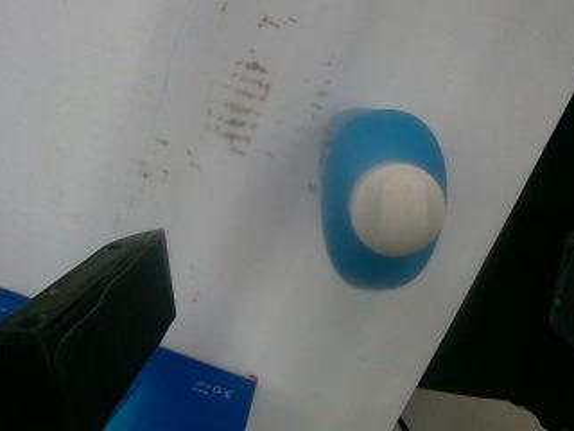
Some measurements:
[INFO] distance from camera to the blue box @ (183, 395): 32.3 cm.
[INFO] viewer distance to point (381, 180): 12.7 cm.
[INFO] distant one of point (208, 45), the bottle @ (341, 223): Point (208, 45).
[INFO] Euclidean distance the bottle @ (341, 223) to the blue box @ (183, 395): 24.7 cm.
[INFO] point (171, 369) range from camera: 34.6 cm.
[INFO] farther of point (429, 20) and point (88, 162): Point (88, 162).
[INFO] depth of point (495, 144): 30.3 cm.
[INFO] point (307, 288) depth estimate: 34.3 cm.
